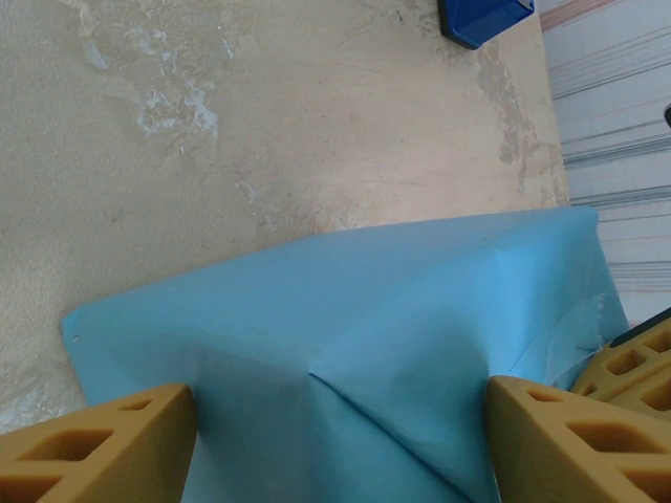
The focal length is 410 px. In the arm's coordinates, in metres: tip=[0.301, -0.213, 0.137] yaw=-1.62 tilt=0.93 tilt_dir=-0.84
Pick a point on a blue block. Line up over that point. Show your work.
Blue block: at (469, 21)
Where the gripper would land: (334, 397)
Error right in the picture ≈ 0.251 m
Error up in the picture ≈ 0.283 m
Picture right, in the arm's axes = (cos(yaw), sin(yaw)) = (cos(-1.62), sin(-1.62)) = (-0.049, -0.999)
Picture up, in the arm's axes = (-sin(yaw), cos(yaw)) = (0.999, -0.049)
Move = error right × picture right + error up × picture up = 0.251 × (-0.049, -0.999) + 0.283 × (0.999, -0.049) = (0.270, -0.265) m
New position = tip + move = (0.301, -0.213) + (0.270, -0.265) = (0.571, -0.478) m
Distance to move = √(0.270² + (-0.265)²) = 0.378 m
Lined up to begin with (within 0.02 m)? 0.378 ≥ 0.02, so no
